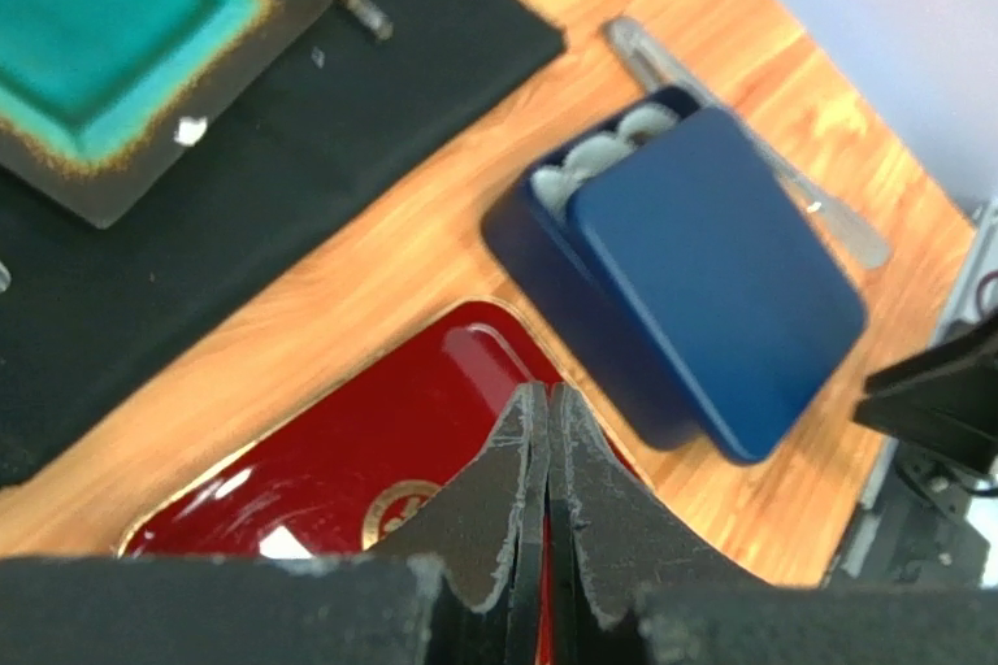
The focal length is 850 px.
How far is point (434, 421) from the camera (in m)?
0.431
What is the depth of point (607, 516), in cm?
8.7
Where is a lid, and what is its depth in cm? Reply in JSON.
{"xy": [699, 243], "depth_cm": 49.8}
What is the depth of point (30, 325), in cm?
34.6
